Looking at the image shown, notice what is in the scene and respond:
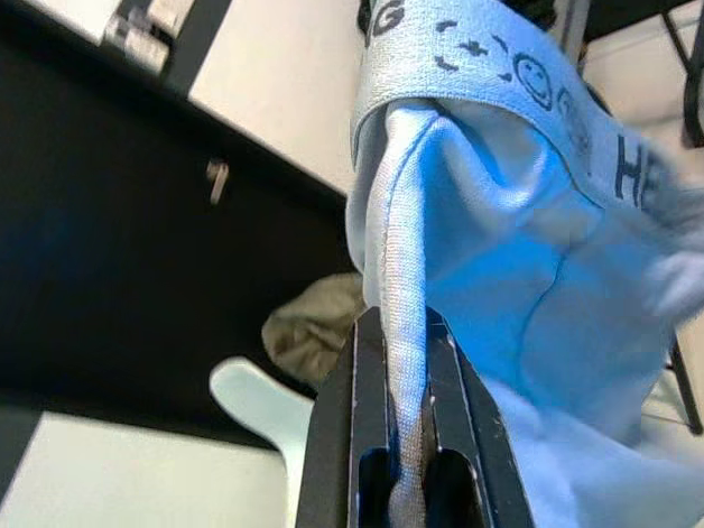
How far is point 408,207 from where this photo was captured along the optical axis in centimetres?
9.3

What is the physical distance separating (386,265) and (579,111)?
98 millimetres

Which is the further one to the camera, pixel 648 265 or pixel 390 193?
pixel 648 265

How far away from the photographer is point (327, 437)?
73mm

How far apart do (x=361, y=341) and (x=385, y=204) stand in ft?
0.093

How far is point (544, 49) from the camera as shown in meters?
0.130

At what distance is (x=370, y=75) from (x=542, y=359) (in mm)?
108

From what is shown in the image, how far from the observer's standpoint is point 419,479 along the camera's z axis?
0.071 m

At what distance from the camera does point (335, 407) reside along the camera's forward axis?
0.077 m

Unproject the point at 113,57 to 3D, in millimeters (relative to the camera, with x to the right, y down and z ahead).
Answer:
(-506, -439, 959)

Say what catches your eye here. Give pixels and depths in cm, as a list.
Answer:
- light blue shirt (500,250): 12.9 cm

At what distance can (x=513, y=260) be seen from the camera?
0.444 feet

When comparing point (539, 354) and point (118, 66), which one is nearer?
point (539, 354)

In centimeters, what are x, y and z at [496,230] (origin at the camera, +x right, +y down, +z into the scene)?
(3.9, -0.9, 12.3)

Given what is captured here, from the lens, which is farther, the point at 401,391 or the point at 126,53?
the point at 126,53

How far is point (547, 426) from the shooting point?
13.9 centimetres

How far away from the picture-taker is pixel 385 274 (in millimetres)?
86
